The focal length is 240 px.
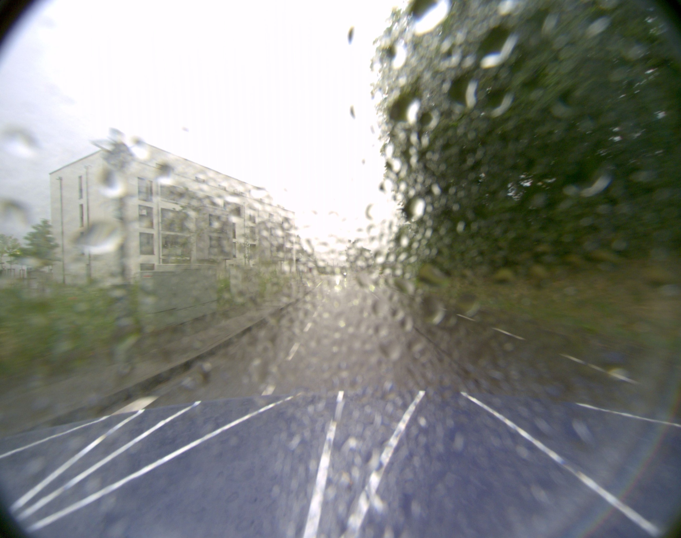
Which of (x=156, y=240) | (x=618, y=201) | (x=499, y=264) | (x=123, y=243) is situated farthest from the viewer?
(x=156, y=240)

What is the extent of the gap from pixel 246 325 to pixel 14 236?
42806 millimetres

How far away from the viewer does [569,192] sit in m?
7.99

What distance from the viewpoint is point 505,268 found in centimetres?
1164

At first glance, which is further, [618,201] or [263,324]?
[618,201]

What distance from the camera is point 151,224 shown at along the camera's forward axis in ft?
87.1

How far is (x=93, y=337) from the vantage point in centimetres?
445

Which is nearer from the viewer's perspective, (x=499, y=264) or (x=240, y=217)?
(x=499, y=264)

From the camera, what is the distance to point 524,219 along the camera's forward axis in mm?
9491

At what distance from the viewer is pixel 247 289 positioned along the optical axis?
1079cm

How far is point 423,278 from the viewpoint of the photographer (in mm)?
21102

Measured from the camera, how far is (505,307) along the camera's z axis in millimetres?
8526

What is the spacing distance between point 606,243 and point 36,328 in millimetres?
14361

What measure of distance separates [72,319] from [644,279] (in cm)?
1306

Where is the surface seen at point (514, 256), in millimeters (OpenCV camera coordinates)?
(7680, -692, 10672)

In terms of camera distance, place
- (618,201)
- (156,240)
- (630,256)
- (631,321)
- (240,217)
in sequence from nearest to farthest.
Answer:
(631,321) → (630,256) → (618,201) → (156,240) → (240,217)

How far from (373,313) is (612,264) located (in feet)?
24.7

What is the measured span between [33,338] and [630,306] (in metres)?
12.0

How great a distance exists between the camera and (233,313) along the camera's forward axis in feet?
31.5

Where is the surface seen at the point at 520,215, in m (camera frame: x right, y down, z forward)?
(6.49, -2.02, 8.69)

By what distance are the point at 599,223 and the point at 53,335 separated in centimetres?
1351

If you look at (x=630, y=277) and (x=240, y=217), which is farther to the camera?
(x=240, y=217)

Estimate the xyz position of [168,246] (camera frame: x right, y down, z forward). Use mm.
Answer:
(-20258, -2961, 27910)
